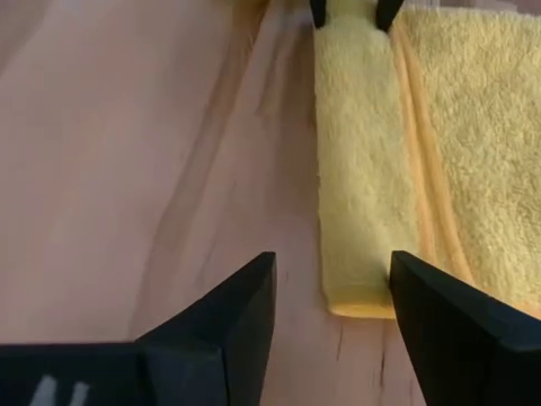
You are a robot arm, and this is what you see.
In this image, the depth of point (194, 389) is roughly 47 millimeters.
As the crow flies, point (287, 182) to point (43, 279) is 85 millimeters.
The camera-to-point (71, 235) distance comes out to 125 millimeters.
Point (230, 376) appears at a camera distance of 62 millimeters.
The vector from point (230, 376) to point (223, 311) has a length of 12 millimeters.
